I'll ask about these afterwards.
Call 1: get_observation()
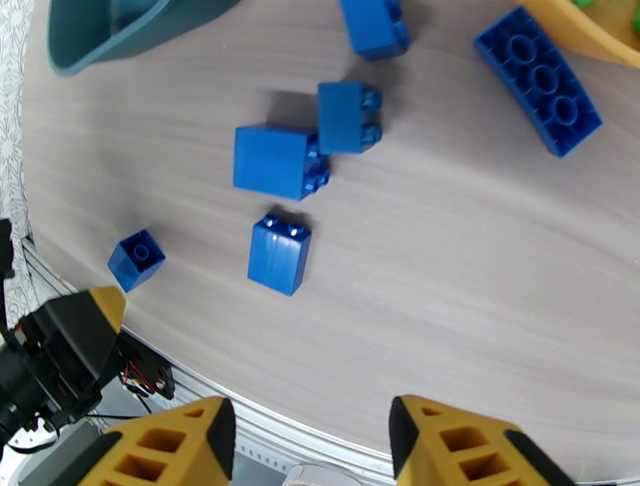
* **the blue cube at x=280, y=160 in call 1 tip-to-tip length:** 49 millimetres.
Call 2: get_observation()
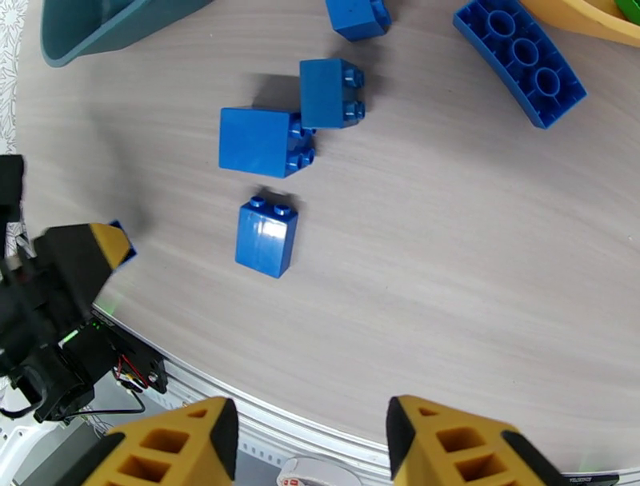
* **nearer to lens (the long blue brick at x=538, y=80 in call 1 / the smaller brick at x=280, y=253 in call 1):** The long blue brick.
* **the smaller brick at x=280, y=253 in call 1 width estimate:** 33 millimetres.
